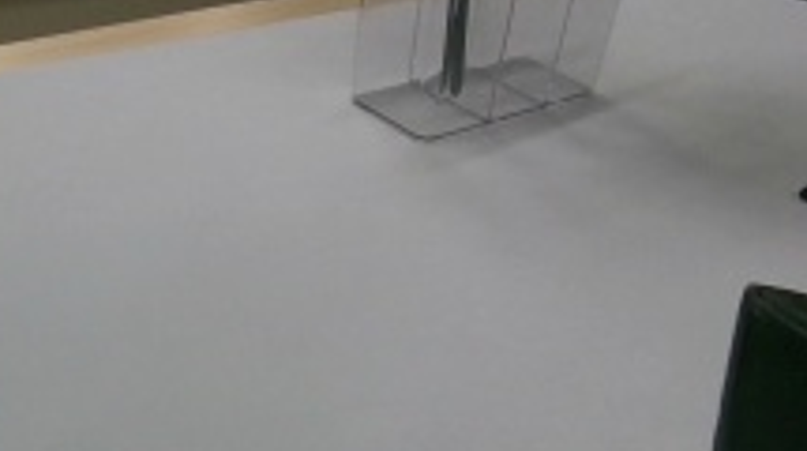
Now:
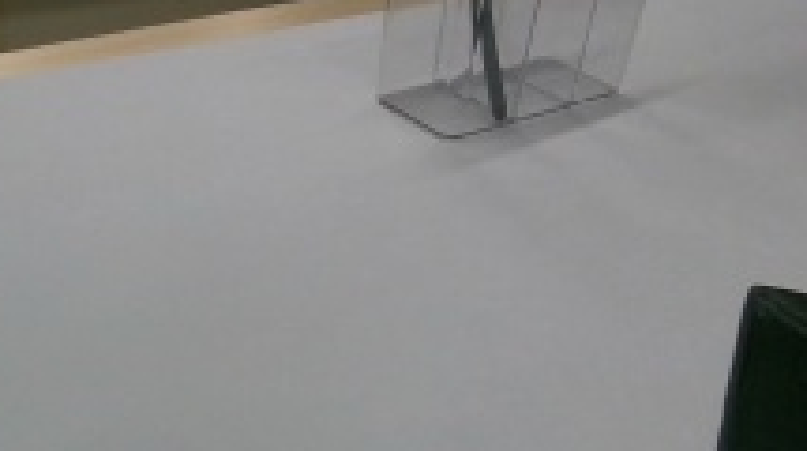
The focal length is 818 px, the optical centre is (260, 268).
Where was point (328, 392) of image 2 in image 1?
[303, 405]
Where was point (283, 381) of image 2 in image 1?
[256, 393]
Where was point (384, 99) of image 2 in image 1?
[358, 99]
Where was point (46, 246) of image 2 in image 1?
[12, 252]
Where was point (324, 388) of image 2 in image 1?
[299, 401]
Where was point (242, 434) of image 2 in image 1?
[213, 449]
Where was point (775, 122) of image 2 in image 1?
[749, 122]
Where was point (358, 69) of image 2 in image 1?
[332, 68]
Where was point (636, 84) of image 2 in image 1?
[611, 85]
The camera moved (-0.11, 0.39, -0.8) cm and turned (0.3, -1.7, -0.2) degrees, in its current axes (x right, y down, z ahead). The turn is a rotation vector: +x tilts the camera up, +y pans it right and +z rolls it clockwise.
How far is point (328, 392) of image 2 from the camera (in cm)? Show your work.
Same point in image 1: (303, 405)
Lens distortion: small
Without the rotation = (303, 405) rotated by (-0.3, 1.7, 0.2) degrees = (327, 410)
Parallax in y = 410 - 392 = 18 px
Pixels from centre = 410 - 268 = 142 px
Depth = (focal length * move down - pixels from centre * move ahead) / parallax = (818 * 0.39 - 142 * (-0.8)) / 18 = (319.02 - (-113.6)) / 18 = 432.62 / 18 = 24.0 cm
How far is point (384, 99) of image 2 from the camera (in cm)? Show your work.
Same point in image 1: (358, 99)
Lens distortion: small
Without the rotation = (358, 99) rotated by (-0.3, 1.7, 0.2) degrees = (383, 103)
Parallax in y = 103 - 99 = 4 px, too small to triangulate
Depth: about 41.4 cm
